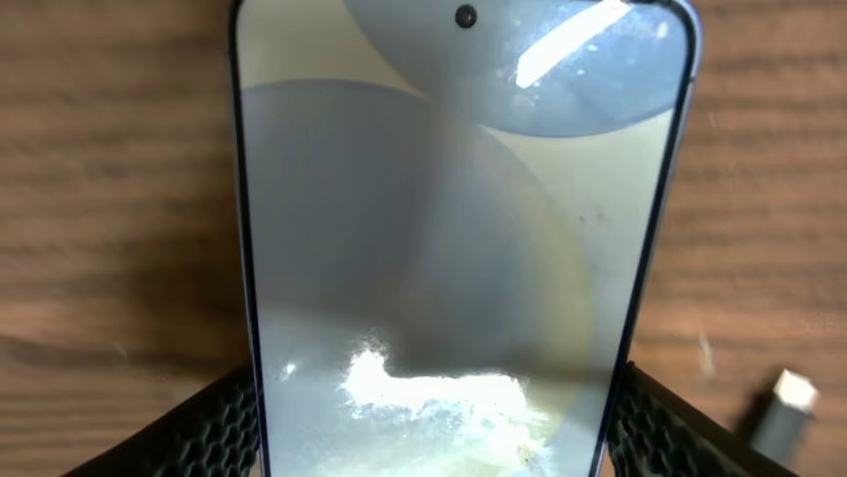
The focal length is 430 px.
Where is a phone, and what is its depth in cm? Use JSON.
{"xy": [459, 127], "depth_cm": 6.6}
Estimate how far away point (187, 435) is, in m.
0.069
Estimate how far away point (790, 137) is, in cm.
9.0
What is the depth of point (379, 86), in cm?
6.3
